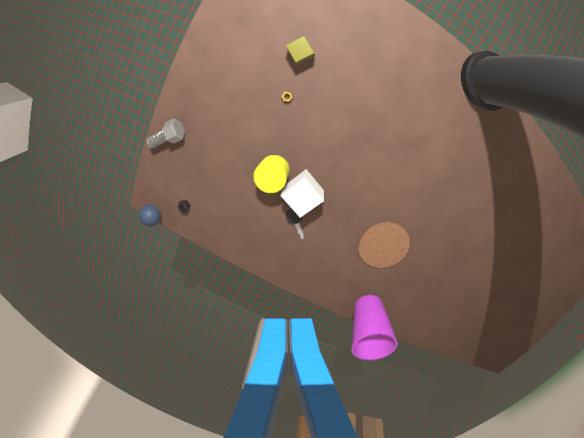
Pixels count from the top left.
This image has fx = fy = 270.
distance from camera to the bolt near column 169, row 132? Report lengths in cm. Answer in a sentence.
That's 36cm.
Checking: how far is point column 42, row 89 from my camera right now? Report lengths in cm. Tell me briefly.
About 116cm from the camera.
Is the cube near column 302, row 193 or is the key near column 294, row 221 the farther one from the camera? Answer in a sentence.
The key is farther.
